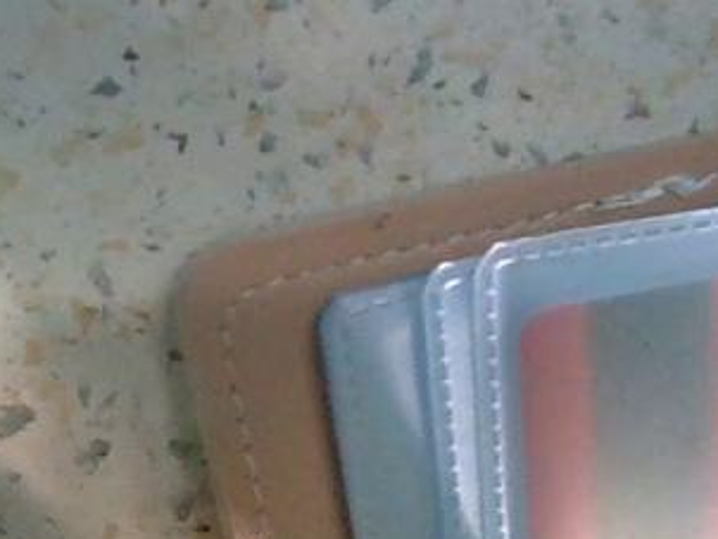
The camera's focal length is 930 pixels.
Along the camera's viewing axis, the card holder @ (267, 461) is 8 centimetres out.
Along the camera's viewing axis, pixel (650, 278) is 9 centimetres out.
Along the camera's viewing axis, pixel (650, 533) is 9 centimetres out.
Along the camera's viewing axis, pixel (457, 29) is 8 centimetres out.
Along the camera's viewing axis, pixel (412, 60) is 8 centimetres out.
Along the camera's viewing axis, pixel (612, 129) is 9 centimetres out.
